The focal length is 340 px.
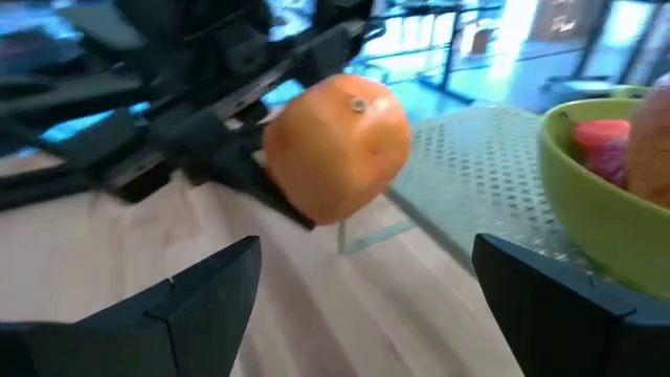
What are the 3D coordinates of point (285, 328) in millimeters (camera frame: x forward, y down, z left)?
(332, 137, 56)

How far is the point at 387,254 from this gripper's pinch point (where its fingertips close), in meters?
0.313

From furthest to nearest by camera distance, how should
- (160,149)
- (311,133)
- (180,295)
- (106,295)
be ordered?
1. (106,295)
2. (160,149)
3. (311,133)
4. (180,295)

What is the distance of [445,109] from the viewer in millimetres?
3004

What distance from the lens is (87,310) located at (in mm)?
347

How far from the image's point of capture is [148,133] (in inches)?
6.14

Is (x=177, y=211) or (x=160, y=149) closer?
(x=160, y=149)

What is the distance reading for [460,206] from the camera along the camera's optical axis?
0.245 meters

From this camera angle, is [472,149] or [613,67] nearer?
[472,149]

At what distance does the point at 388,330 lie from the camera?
33.0cm

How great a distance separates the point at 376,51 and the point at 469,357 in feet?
13.006

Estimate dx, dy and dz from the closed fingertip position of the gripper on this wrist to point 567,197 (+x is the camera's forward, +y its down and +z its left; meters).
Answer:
(0.055, -0.014, -0.100)

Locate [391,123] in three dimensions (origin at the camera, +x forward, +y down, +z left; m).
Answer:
(0.122, -0.024, -0.018)

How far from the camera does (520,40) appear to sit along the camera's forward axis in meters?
4.307

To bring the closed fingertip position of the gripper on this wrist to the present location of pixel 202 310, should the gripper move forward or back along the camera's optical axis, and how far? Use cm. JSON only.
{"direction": "back", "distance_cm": 4.0}

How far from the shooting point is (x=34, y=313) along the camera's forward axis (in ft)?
1.124

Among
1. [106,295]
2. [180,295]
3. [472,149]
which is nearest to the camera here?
[180,295]

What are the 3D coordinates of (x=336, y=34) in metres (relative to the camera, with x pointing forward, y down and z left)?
(0.183, -0.084, 0.003)

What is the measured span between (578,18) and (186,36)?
17.873 feet

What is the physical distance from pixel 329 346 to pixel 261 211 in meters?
0.226

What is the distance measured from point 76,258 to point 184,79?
0.367 m

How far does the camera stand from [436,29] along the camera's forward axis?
12.563 ft

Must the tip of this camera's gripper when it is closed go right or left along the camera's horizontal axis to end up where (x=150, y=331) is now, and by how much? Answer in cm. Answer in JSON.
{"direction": "left", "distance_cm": 4.1}

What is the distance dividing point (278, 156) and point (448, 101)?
130.37 inches

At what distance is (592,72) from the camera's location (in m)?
3.442

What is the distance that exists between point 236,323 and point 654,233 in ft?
0.517

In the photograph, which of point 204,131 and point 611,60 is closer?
point 204,131
